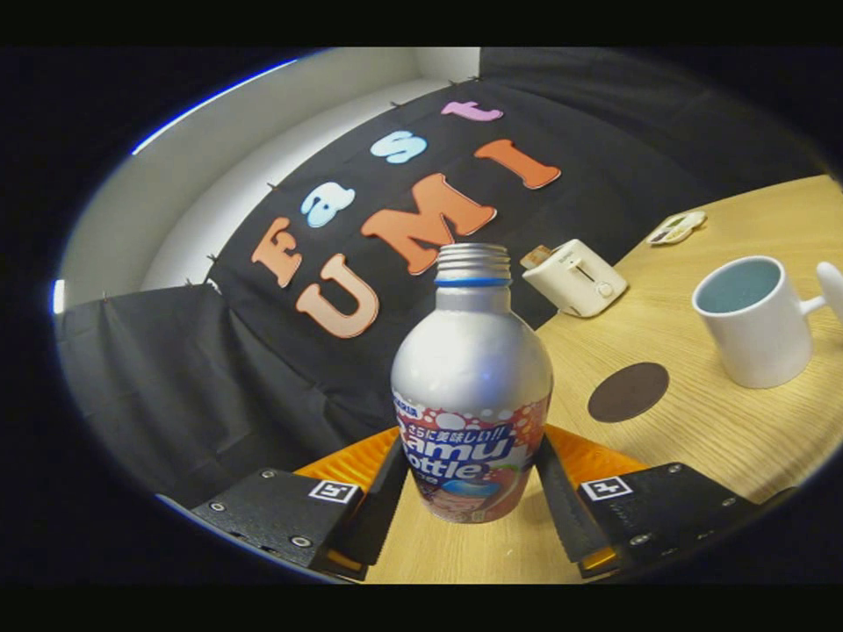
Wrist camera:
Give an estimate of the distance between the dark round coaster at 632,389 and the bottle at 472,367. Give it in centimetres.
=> about 23.9 centimetres
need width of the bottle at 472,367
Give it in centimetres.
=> about 6.0 centimetres
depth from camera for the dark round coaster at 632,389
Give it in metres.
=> about 0.252 metres
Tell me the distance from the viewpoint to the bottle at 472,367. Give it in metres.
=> about 0.094 metres
